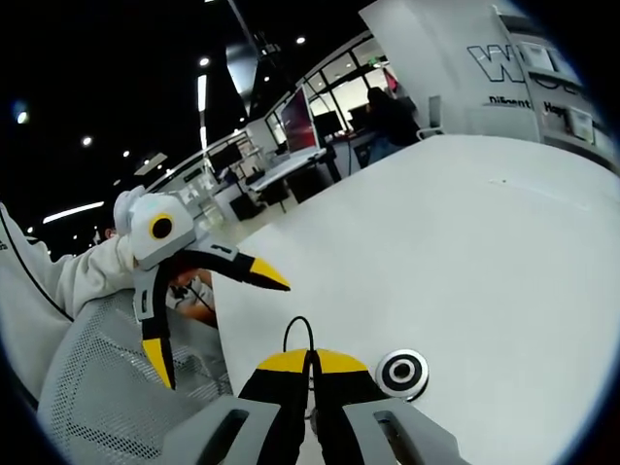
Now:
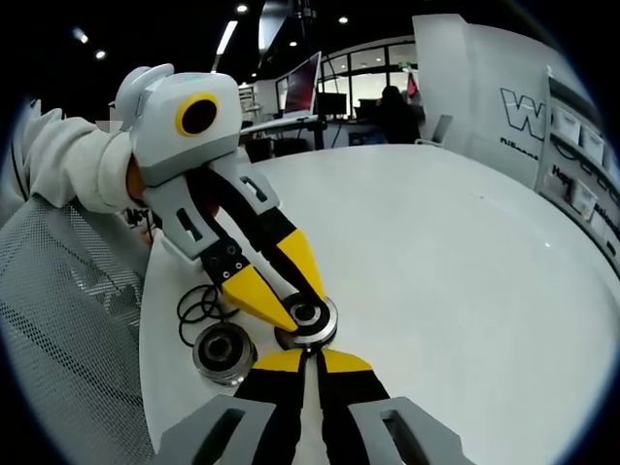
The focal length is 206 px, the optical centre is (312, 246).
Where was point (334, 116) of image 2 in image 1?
[333, 135]
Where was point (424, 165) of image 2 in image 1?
[440, 165]
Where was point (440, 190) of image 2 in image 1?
[466, 190]
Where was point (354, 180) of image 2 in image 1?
[387, 209]
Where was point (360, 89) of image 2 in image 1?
[345, 101]
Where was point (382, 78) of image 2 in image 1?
[360, 82]
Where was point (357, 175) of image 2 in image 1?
[387, 202]
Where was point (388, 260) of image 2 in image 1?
[448, 289]
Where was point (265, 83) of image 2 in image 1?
[256, 123]
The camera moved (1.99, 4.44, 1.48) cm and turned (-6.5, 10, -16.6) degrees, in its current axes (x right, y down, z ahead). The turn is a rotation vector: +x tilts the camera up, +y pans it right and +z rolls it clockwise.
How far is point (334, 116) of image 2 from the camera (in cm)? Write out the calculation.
In image 1: (333, 135)
Lens distortion: too large to triangulate
Estimated depth ≈ 216.8 cm
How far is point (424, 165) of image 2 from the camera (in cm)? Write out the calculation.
In image 1: (440, 165)
Lens distortion: too large to triangulate
Estimated depth ≈ 46.1 cm
